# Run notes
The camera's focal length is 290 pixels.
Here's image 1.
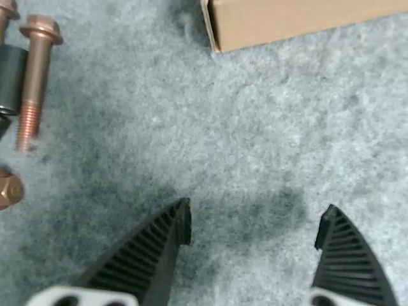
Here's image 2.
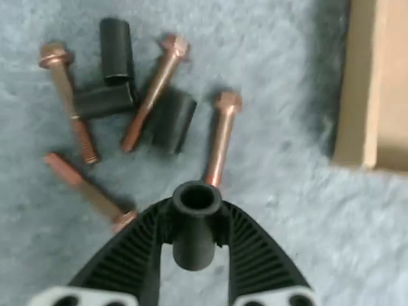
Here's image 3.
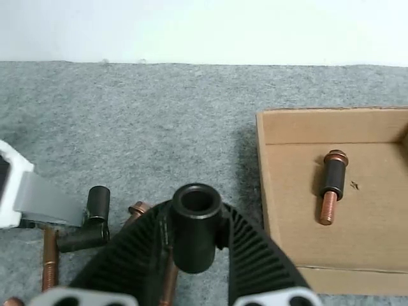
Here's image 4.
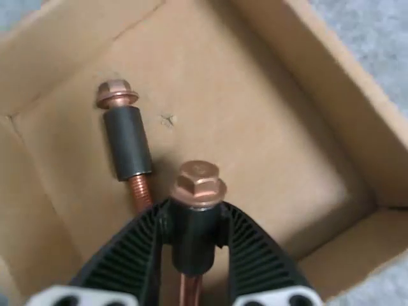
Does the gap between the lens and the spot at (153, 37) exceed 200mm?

no

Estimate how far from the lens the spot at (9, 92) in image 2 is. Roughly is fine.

about 187mm

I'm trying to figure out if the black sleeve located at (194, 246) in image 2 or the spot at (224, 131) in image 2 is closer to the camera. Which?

the black sleeve located at (194, 246) in image 2

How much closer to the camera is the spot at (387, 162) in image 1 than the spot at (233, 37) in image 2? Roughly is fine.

44mm

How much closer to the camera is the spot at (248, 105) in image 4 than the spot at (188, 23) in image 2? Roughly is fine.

32mm

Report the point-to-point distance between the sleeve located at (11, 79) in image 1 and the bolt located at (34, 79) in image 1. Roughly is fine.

about 11mm

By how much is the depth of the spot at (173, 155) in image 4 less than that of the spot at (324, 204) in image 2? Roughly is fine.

23mm

